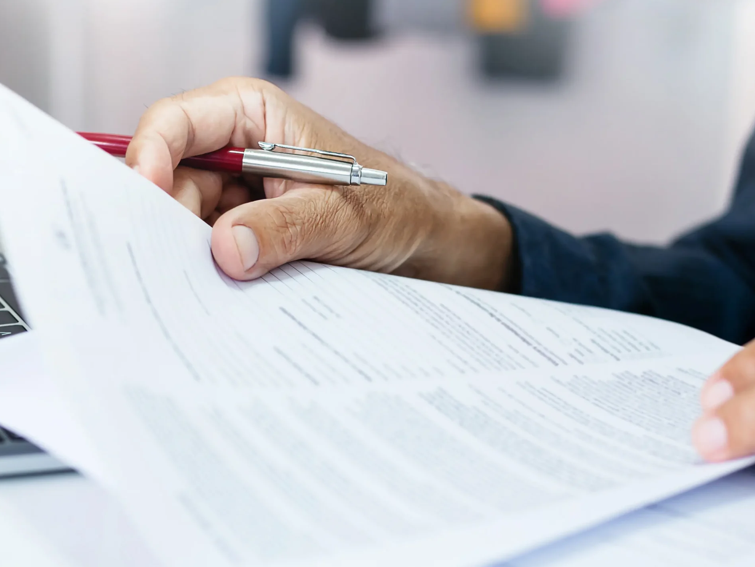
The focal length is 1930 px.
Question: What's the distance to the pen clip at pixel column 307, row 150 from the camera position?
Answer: 75.9 cm

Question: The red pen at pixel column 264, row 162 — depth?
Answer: 75.1 cm

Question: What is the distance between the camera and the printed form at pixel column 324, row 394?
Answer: 60.5 cm

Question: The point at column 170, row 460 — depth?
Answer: 54.7 cm

